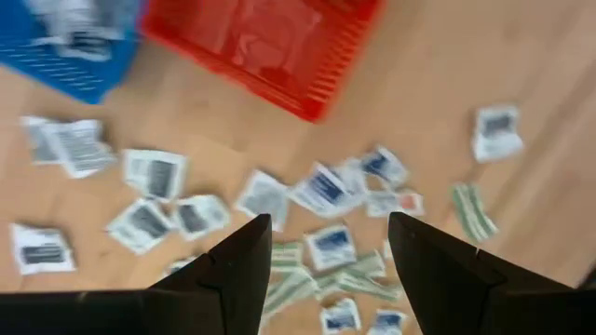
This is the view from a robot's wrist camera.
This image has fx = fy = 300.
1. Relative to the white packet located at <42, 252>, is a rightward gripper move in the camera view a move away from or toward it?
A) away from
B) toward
A) away from
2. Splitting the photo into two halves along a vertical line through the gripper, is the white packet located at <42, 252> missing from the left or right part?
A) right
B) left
A) right
